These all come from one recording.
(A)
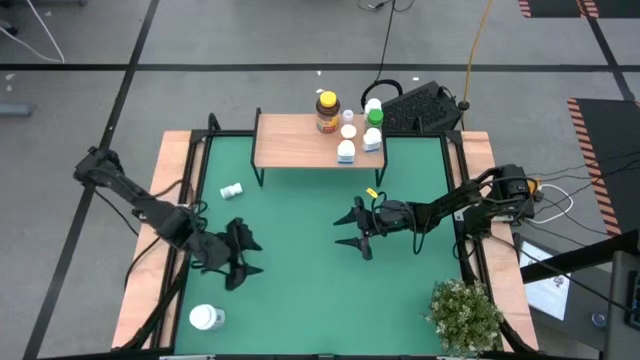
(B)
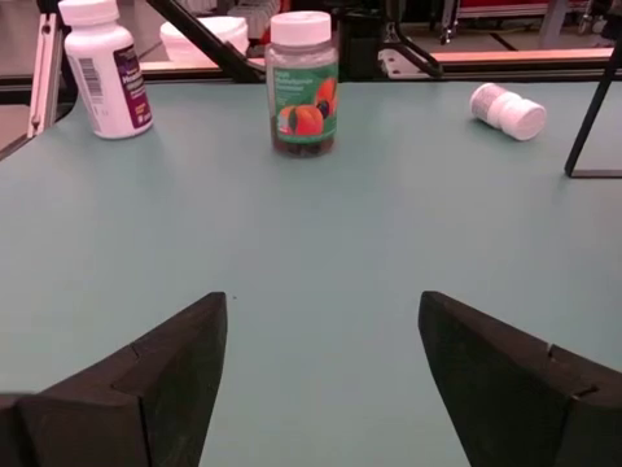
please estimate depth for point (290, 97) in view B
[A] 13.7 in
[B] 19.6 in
[A] 13.7 in

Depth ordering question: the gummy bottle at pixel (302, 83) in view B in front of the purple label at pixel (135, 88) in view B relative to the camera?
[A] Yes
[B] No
[A] Yes

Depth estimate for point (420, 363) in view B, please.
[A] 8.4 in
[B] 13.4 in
[A] 8.4 in

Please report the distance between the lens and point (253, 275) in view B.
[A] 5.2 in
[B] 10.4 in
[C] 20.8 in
[B] 10.4 in

